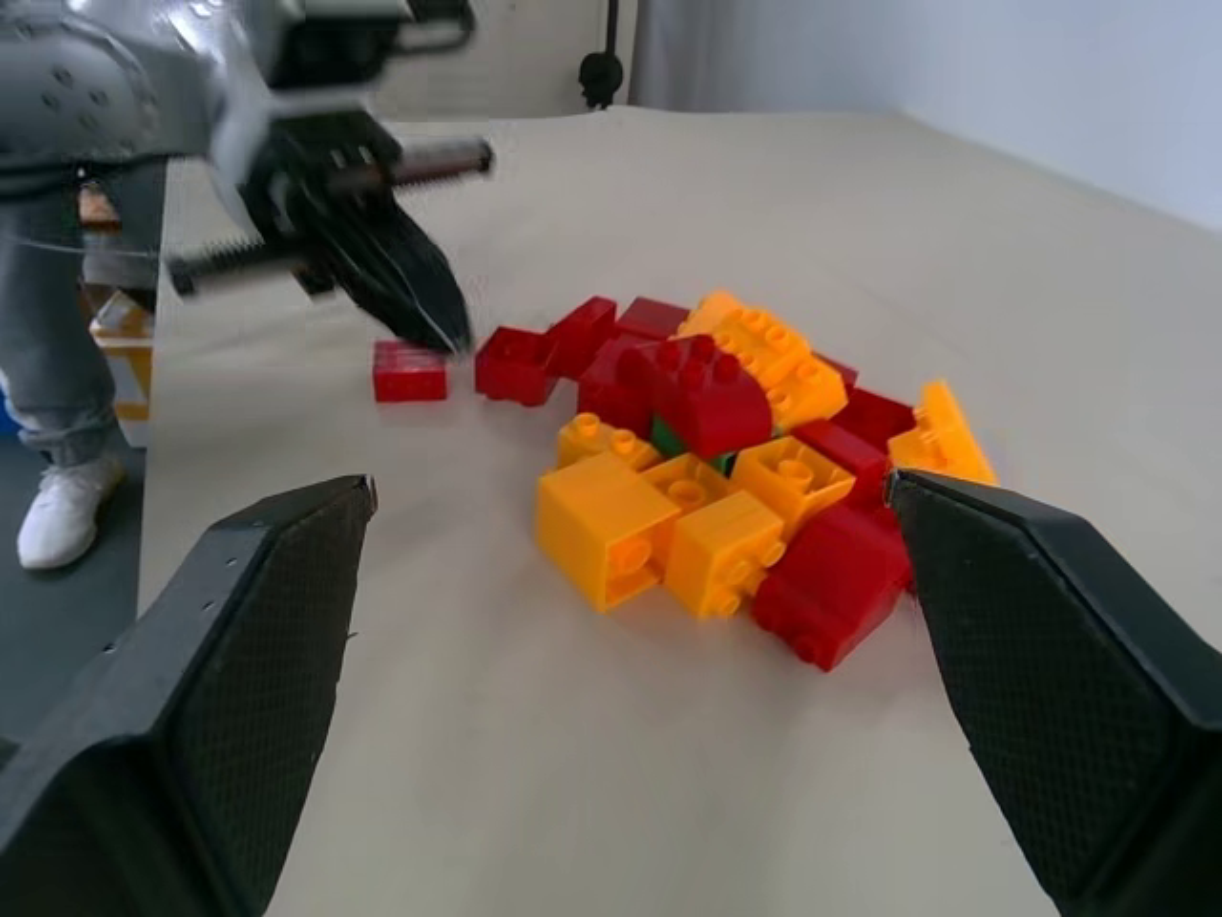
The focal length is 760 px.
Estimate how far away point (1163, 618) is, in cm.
6.4
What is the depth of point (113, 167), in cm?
28.0
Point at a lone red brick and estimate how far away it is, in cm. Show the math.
Pixel: (409, 369)
Endpoints: (373, 372), (447, 372)
Span in pixels = 447 - 373 = 74 px
Actual span ≈ 3.0 cm
Distance = focal length × actual span / span in pixels = 760 × 3.0 / 74 = 30.8 cm
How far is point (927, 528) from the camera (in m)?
0.093
